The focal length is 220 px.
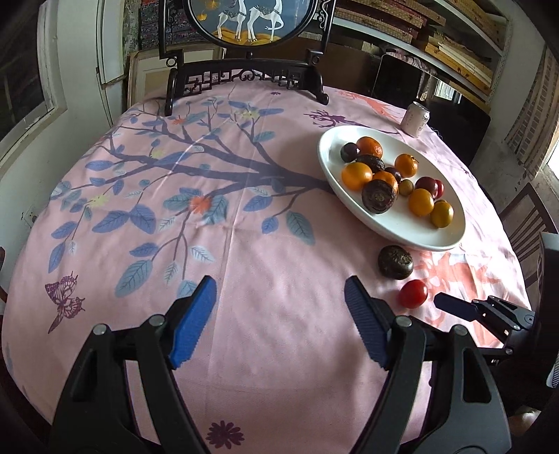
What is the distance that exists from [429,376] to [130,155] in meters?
0.484

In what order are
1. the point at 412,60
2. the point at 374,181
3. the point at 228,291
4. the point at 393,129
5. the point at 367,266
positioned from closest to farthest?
the point at 228,291 → the point at 367,266 → the point at 374,181 → the point at 393,129 → the point at 412,60

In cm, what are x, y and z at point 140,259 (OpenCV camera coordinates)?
(-13.3, 3.6, 17.2)

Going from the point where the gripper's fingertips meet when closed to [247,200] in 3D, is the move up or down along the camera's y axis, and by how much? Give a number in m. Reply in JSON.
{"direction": "up", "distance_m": 0.058}

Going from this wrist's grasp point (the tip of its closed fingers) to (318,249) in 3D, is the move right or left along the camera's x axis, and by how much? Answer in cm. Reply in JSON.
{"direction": "right", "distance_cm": 3.9}

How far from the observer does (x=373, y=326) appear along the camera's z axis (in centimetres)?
7.8

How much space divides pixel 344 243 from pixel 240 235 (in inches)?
4.27

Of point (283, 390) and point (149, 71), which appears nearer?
point (283, 390)

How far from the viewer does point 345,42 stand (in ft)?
2.906

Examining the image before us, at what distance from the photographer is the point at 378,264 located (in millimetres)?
209

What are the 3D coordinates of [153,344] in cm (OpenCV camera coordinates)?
(-4.5, 4.4, 5.8)

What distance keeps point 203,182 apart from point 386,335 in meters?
0.241

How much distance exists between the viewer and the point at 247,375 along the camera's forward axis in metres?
0.129

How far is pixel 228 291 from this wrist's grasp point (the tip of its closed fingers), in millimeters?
64

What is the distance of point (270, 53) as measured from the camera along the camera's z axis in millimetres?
910

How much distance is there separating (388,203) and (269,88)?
0.457m

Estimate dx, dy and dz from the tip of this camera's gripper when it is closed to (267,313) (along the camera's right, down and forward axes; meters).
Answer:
(-0.009, 0.040, 0.034)

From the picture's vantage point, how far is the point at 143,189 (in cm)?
22.8

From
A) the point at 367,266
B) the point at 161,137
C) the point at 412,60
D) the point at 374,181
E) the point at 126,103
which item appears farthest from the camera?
the point at 126,103

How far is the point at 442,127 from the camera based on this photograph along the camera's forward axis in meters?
1.420

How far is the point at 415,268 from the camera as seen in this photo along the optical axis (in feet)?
0.696

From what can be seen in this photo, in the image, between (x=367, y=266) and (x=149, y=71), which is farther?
(x=149, y=71)

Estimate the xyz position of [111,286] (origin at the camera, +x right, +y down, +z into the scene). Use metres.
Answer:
(-0.157, 0.060, 0.149)

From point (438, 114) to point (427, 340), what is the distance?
2.483 metres

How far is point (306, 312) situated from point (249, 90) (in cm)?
50.2

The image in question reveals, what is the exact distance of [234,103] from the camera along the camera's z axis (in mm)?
397

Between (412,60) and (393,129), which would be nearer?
(393,129)
